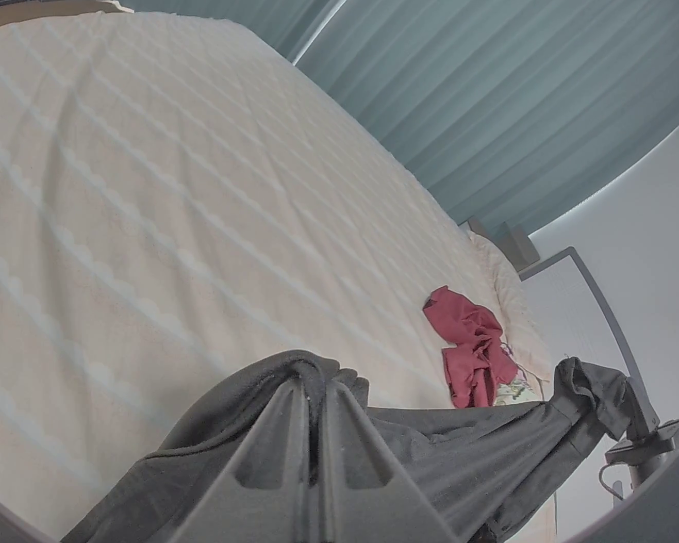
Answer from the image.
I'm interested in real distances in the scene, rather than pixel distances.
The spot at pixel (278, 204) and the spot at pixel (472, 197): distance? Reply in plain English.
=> Looks like 150.6 cm.
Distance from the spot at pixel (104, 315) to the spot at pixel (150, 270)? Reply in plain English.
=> Straight line: 6.8 cm.
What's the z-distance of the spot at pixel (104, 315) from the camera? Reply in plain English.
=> It's 18.9 cm away.
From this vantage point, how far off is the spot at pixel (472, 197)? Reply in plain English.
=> Maybe 155.7 cm.
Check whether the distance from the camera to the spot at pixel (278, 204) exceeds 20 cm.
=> yep
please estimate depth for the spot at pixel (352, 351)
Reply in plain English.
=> About 39.4 cm from the camera.
